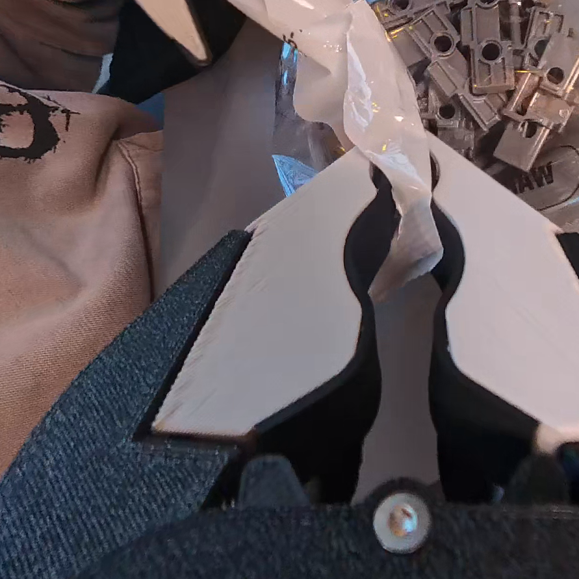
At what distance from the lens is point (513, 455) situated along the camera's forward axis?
0.069 m

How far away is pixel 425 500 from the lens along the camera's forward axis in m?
0.057

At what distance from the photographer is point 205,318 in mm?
86

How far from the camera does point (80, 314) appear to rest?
28.9 cm

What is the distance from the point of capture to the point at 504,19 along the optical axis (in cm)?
12.0

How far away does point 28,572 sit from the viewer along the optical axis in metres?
0.065

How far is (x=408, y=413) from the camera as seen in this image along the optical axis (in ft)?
0.549
